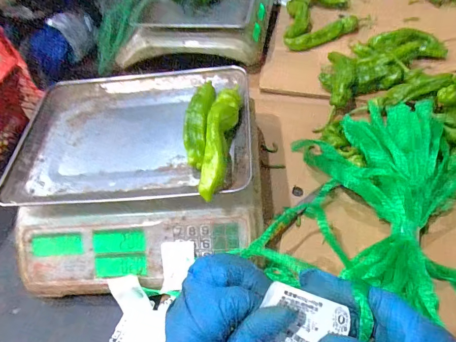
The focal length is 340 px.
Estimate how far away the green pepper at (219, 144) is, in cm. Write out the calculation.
Edge pixels: (233, 88), (206, 201)
Real size ≈ 14.8 cm
Size in pixels = √((233 − 206)² + (201 − 88)²) = 116 px
Depth = focal length × real size ÷ size in pixels = 340 × 14.8 ÷ 116 = 43.4 cm
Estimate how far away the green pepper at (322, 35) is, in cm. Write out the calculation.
Edge pixels: (287, 47), (360, 21)
Real size ≈ 17.3 cm
Size in pixels = √((360 − 287)² + (47 − 21)²) = 77 px
Depth = focal length × real size ÷ size in pixels = 340 × 17.3 ÷ 77 = 76.4 cm
